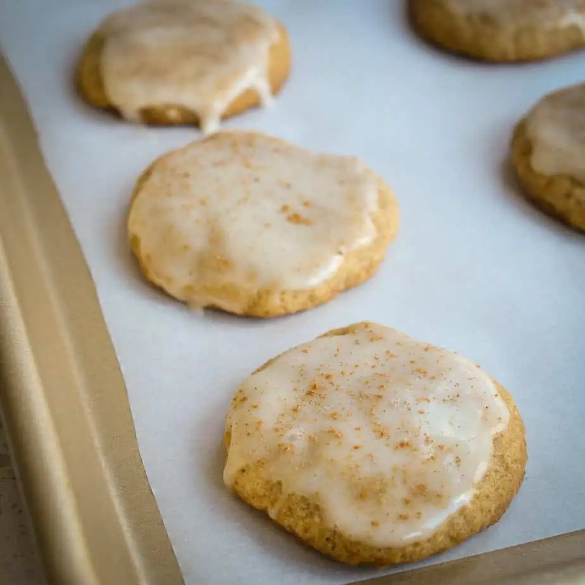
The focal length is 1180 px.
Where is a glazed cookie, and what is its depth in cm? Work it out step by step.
Position in the image: (375, 444)
Edge pixels: (226, 429), (525, 462)
Apparent span = √((525 − 226)² + (462 − 429)²) = 301 px
Real span ≈ 7.2 cm
Distance from the camera = focal length × real span ÷ apparent span = 1180 × 7.2 ÷ 301 = 28.2 cm
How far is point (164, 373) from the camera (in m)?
0.314
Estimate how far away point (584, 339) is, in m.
0.323
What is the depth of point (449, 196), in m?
0.368
